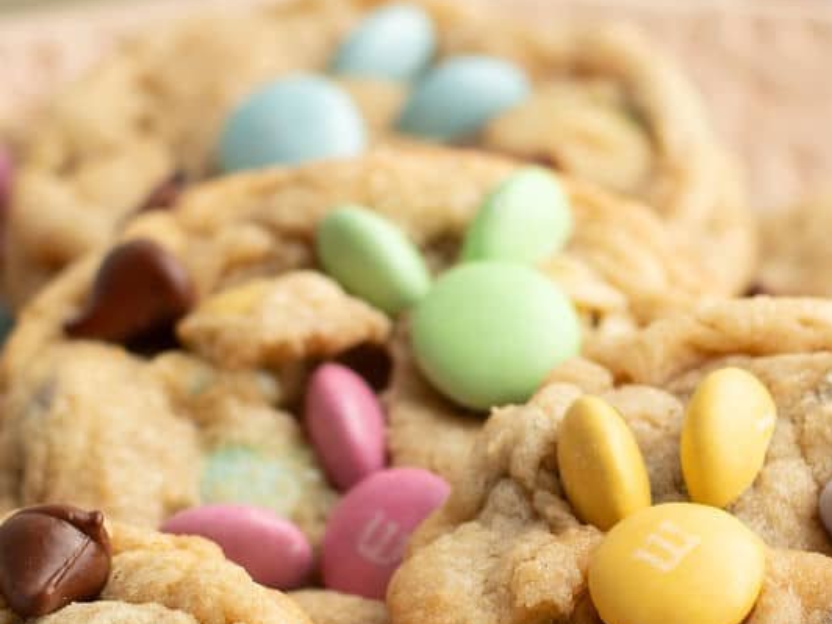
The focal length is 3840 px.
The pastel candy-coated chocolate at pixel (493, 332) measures 14 mm across.
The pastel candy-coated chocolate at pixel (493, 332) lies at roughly 328 mm from the camera.
